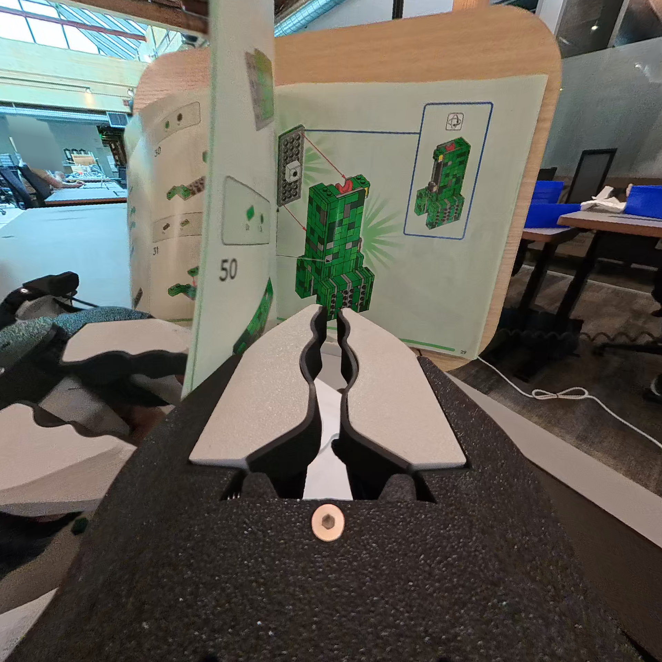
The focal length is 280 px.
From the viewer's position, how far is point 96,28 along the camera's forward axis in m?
4.325

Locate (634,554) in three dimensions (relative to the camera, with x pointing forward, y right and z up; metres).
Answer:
(0.243, 0.266, -0.196)

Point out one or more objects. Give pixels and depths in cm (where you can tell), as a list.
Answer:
- rounded wooden board (430,46): 17.0 cm
- white cable (559,394)

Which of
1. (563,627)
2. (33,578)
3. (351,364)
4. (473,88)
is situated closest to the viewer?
(563,627)

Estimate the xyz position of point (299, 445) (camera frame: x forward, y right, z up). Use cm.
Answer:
(6.9, -0.8, -2.9)

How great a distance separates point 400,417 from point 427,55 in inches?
8.68

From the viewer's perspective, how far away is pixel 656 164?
7.508 feet

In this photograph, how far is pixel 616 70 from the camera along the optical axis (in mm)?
2298

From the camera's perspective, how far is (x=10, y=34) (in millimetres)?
3861

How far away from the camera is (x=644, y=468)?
1.079 metres

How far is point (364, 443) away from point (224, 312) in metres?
0.061

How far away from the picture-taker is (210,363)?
0.092m

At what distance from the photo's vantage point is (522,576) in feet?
0.142

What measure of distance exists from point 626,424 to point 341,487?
1.665m

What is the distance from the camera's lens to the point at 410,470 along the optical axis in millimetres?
62

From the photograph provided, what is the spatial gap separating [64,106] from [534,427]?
7098mm

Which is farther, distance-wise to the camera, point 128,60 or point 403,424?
point 128,60

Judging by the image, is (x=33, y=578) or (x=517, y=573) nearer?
(x=517, y=573)
